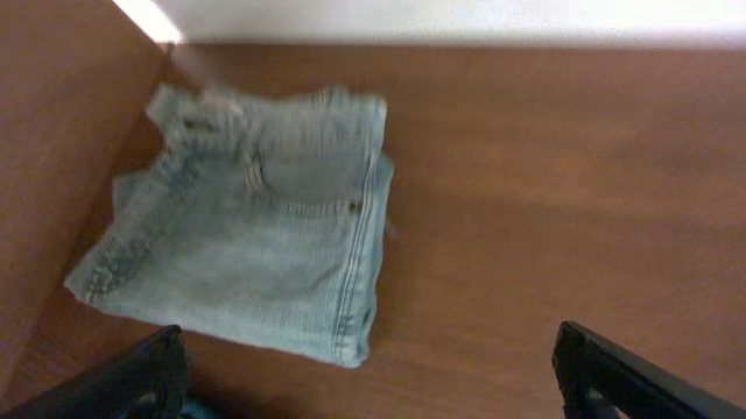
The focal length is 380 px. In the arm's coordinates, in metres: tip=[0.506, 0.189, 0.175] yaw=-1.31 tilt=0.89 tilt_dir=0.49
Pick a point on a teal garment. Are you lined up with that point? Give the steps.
Teal garment: pixel (237, 255)
Where the gripper would land if lowered straight down: (443, 361)
Gap right in the picture ~ -0.151 m
Gap up in the picture ~ 0.074 m
Picture right, in the arm's axes = (cos(yaw), sin(yaw)) = (cos(-1.31), sin(-1.31)) = (0.258, -0.966)
Picture up, in the arm's axes = (-sin(yaw), cos(yaw)) = (0.966, 0.258)
Move = gap right * picture right + gap up * picture up = -0.151 * (0.258, -0.966) + 0.074 * (0.966, 0.258) = (0.033, 0.165) m
New position = tip + move = (0.506, 0.189) + (0.033, 0.165) = (0.539, 0.354) m
Length of the move = sqrt(0.033**2 + 0.165**2) = 0.168 m
Lined up (within 0.02 m)? 0.168 >= 0.02, so no
